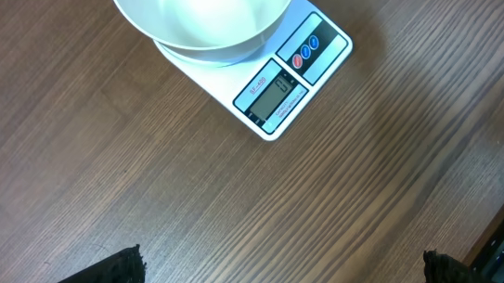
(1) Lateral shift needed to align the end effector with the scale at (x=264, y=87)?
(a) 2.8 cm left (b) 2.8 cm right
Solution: (a) 2.8 cm left
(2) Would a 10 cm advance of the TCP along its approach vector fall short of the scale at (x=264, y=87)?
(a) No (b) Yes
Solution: (b) Yes
